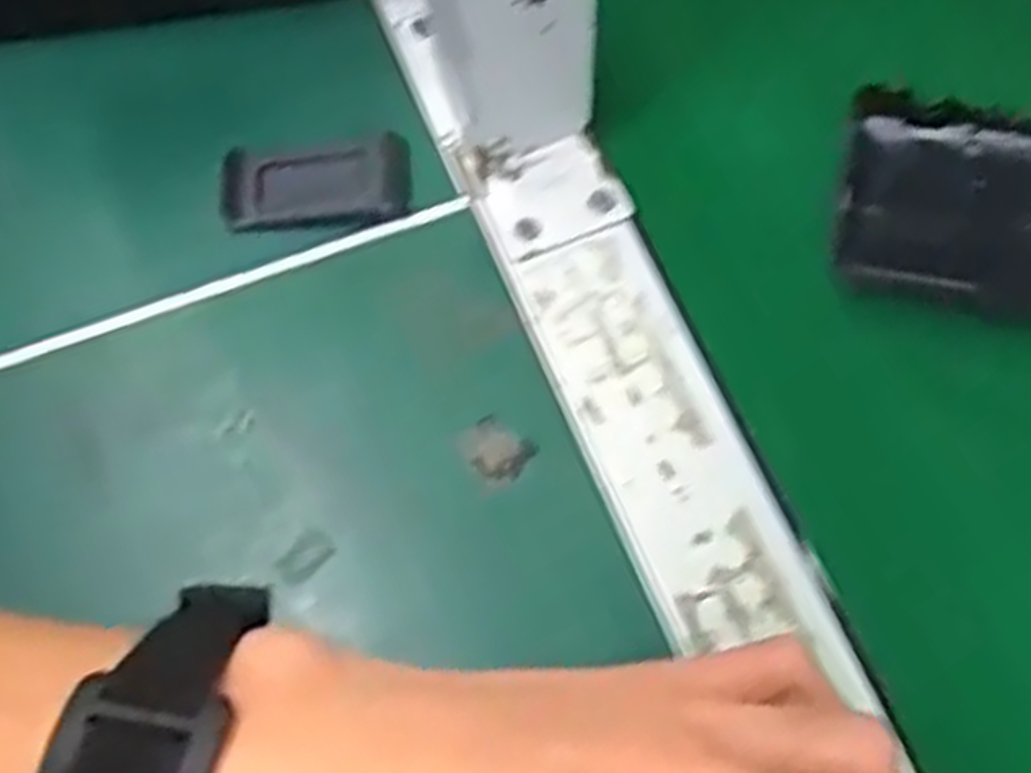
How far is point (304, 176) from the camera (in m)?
0.365
